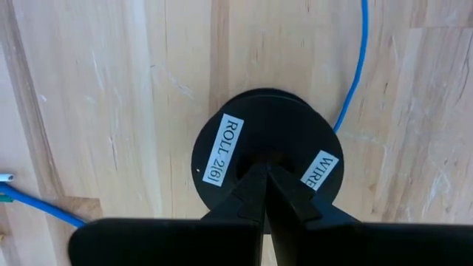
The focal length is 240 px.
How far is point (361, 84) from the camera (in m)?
0.13
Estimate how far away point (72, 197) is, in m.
0.16
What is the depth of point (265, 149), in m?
0.12
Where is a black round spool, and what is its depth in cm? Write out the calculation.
Location: (286, 133)
Edge pixels: (193, 151), (339, 143)
Size in pixels = sqrt((339 - 193)^2 + (151 - 143)^2) = 146 px
Actual size: about 7.2 cm
Depth = focal length * actual size / size in pixels = 240 * 7.2 / 146 = 11.8 cm
